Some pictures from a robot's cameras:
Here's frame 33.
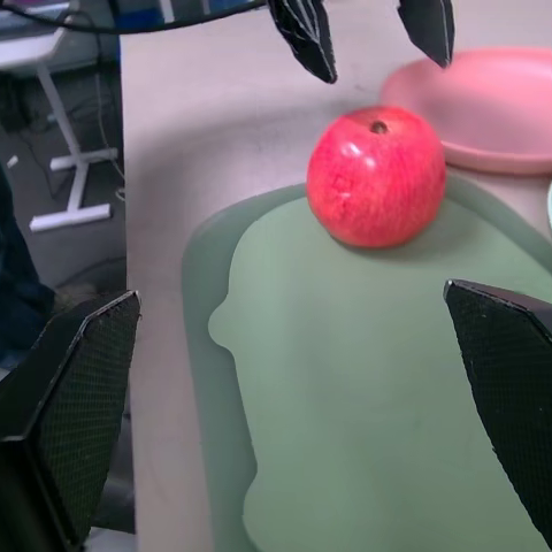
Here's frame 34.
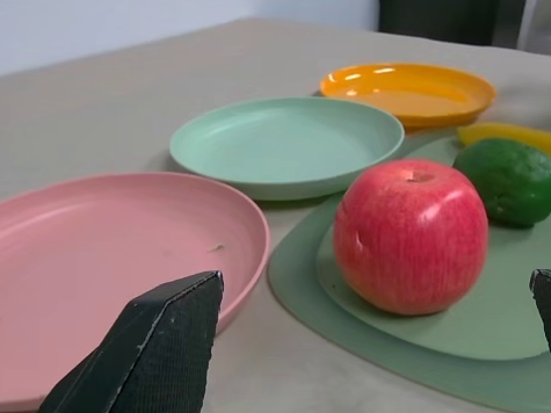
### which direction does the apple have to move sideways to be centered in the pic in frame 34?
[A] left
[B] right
A

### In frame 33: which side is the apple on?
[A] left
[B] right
B

